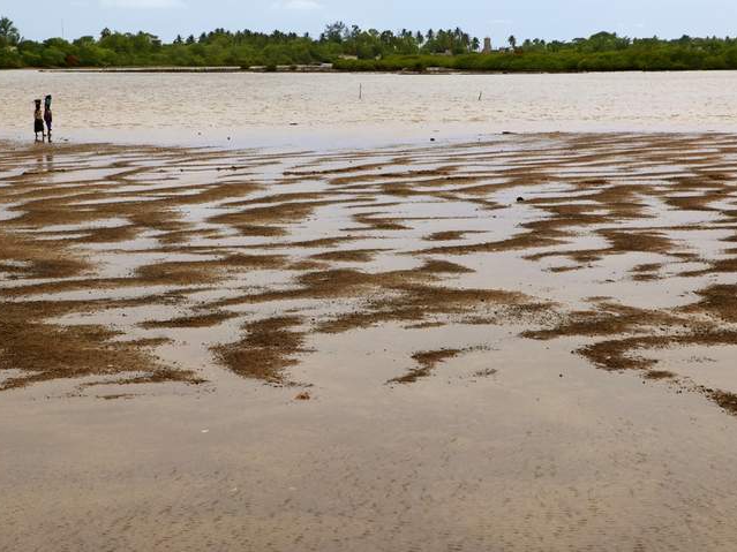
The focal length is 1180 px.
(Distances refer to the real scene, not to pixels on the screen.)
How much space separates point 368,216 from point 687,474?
9.33m

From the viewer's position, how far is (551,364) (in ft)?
24.6

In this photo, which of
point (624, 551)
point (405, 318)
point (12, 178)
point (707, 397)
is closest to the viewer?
point (624, 551)

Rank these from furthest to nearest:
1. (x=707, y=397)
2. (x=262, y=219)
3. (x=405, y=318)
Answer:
1. (x=262, y=219)
2. (x=405, y=318)
3. (x=707, y=397)

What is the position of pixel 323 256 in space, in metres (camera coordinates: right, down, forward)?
(-0.44, -0.19, 11.58)

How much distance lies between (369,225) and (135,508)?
29.0 ft

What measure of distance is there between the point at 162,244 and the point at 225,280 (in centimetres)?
228

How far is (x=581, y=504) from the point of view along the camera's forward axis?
5194 millimetres

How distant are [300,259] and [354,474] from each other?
19.5ft

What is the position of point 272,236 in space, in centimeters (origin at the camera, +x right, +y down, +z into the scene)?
(-105, -43, 1296)

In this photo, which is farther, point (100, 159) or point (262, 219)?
point (100, 159)

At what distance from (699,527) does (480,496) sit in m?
0.95

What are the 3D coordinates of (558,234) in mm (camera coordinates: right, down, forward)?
(2069, -451, 12864)

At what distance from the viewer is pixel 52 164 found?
76.3 ft

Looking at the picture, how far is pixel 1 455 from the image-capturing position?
5.84 metres

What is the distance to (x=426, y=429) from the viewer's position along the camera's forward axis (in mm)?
6212

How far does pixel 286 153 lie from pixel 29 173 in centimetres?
626

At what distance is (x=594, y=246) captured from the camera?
39.6 feet

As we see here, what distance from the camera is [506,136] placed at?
103 ft

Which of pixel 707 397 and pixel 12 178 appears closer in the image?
pixel 707 397

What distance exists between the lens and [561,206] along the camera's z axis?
15201mm

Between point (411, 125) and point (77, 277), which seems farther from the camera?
point (411, 125)

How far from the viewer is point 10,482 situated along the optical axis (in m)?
5.48
